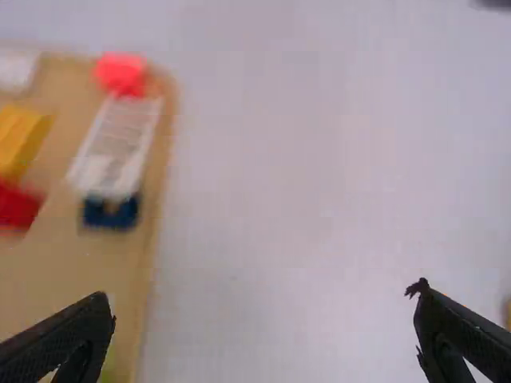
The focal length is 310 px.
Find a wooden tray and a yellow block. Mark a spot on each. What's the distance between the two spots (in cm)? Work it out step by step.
Wooden tray: at (149, 262), depth ≈ 24.3 cm
Yellow block: at (21, 141), depth ≈ 23.3 cm
Difference in the image plane ≈ 13.3 cm
Depth difference = 24.3 - 23.3 = 1.0 cm
Total distance = sqrt(difference in the image plane^2 + depth difference^2) = sqrt(13.3^2 + 1.0^2) = 13.3 cm
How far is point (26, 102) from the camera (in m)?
0.26
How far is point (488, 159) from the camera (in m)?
0.31
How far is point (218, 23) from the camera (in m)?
0.31
